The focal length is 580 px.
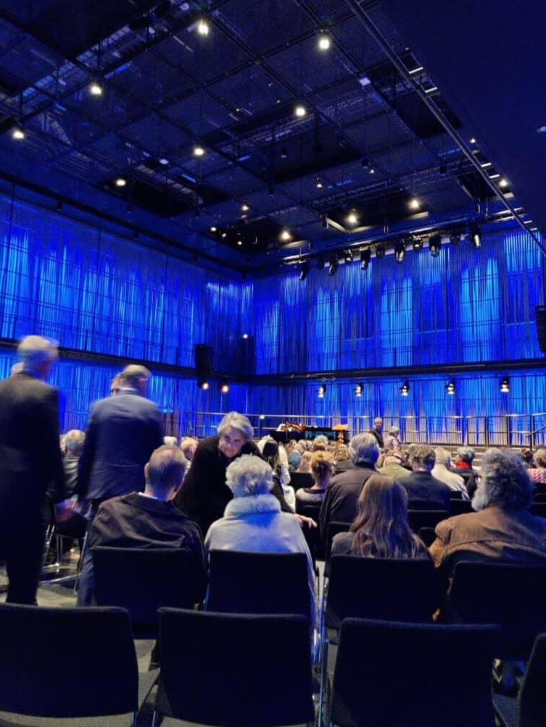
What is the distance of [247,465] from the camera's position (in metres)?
3.22

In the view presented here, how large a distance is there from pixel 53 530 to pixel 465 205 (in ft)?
47.0

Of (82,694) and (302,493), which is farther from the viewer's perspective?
(302,493)

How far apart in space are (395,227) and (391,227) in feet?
0.39

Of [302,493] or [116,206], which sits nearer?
[302,493]

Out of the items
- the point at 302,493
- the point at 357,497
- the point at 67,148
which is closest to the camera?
the point at 357,497

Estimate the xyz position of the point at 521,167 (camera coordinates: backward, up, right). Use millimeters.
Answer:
(-6556, 2211, 2803)

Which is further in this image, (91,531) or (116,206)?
(116,206)

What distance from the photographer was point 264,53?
9.95 m

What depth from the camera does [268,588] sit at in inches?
119

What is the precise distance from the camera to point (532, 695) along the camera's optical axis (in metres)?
1.92

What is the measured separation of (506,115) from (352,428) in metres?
15.2

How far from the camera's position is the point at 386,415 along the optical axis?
771 inches

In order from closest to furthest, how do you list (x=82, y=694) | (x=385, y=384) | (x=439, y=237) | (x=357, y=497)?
1. (x=82, y=694)
2. (x=357, y=497)
3. (x=439, y=237)
4. (x=385, y=384)

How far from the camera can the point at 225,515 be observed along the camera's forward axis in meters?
3.30

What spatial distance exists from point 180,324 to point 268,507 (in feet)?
58.3

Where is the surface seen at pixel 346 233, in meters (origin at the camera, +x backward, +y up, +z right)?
(-19.45, 4.36, 2.45)

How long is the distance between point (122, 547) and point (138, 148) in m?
12.0

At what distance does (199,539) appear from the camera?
10.4ft

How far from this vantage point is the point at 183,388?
68.5 ft

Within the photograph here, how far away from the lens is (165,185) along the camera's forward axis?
15624 millimetres

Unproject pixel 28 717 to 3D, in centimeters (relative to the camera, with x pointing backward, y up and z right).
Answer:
(-219, -134, -92)

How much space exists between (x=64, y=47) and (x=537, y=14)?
859 cm
